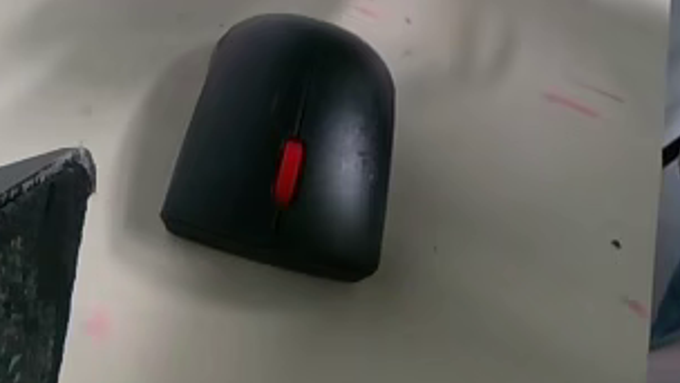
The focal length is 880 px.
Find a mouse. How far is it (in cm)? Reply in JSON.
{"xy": [278, 184], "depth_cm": 21.9}
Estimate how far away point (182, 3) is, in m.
0.31
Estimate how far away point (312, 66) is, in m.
0.25
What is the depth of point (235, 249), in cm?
21.7
